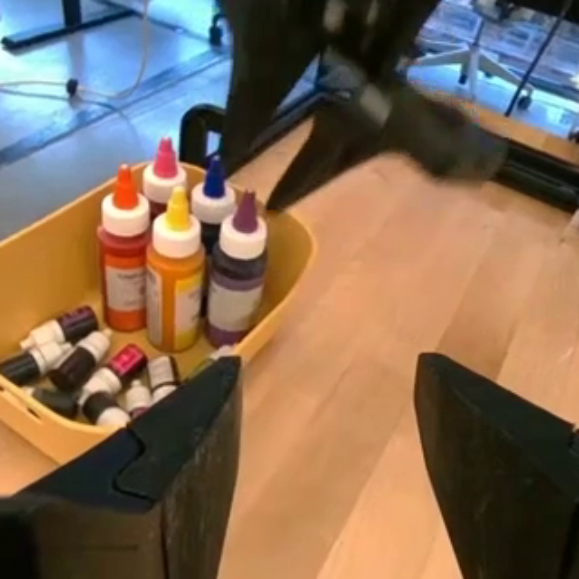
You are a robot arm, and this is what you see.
From the fingertips, how far forward (along the gripper axis) is the vials at (x=89, y=364)? A rough figure will do. Say it as you would aloud.
two hundred twenty-two millimetres
How far should you strafe to line up with the vials at (x=89, y=364)? A rough figure will do. Say it as you would aloud.
one hundred twenty-nine millimetres left
